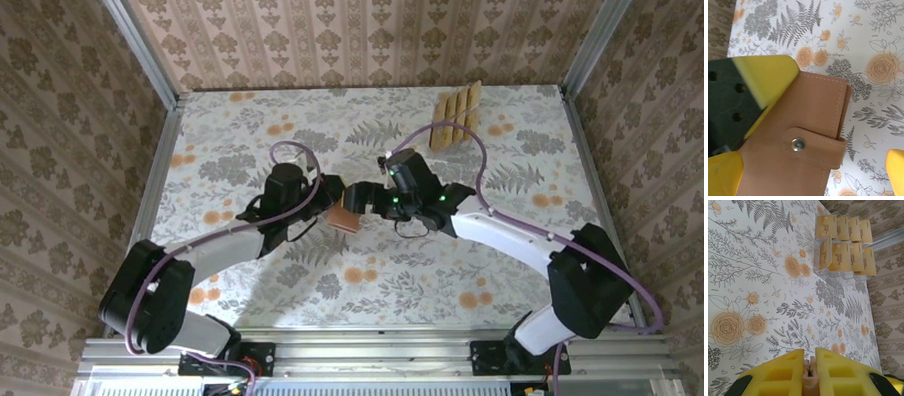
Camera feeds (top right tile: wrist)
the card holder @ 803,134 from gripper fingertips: 2 centimetres
